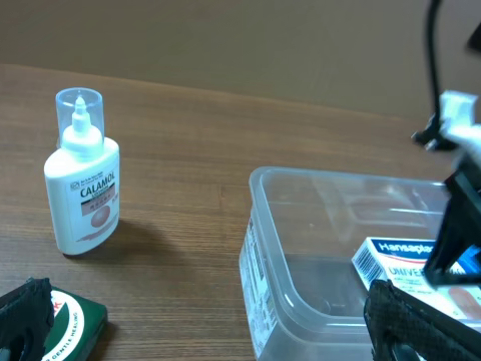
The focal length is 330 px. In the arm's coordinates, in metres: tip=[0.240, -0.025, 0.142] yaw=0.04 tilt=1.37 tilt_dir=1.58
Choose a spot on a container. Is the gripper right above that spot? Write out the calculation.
Container: pixel (321, 210)
Where the gripper would land: below the image
Gap right in the image: about 0.111 m
Gap up in the image: about 0.152 m
Image right, in the arm's axes = (cos(yaw), sin(yaw)) = (cos(0.04), sin(0.04)) = (0.999, 0.040)
Image up, in the arm's axes = (-sin(yaw), cos(yaw)) = (-0.040, 0.999)
Move = gap right * image right + gap up * image up = 0.111 * (0.999, 0.040) + 0.152 * (-0.040, 0.999) = (0.105, 0.156) m
New position = tip + move = (0.240, -0.025) + (0.105, 0.156) = (0.345, 0.131) m
Distance to move = sqrt(0.105^2 + 0.156^2) = 0.188 m
Lined up (within 0.02 m)? 0.188 >= 0.02, so no
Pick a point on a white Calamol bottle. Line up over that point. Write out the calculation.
White Calamol bottle: pixel (82, 164)
Where the gripper would land: below the image
Gap right in the image: about -0.082 m
Gap up in the image: about 0.133 m
Image right, in the arm's axes = (cos(yaw), sin(yaw)) = (cos(0.04), sin(0.04)) = (0.999, 0.040)
Image up, in the arm's axes = (-sin(yaw), cos(yaw)) = (-0.040, 0.999)
Move = gap right * image right + gap up * image up = -0.082 * (0.999, 0.040) + 0.133 * (-0.040, 0.999) = (-0.087, 0.130) m
New position = tip + move = (0.240, -0.025) + (-0.087, 0.130) = (0.153, 0.105) m
Distance to move = sqrt((-0.087)^2 + 0.130^2) = 0.156 m
Lined up before the move (within 0.02 m)? 0.156 >= 0.02, so no
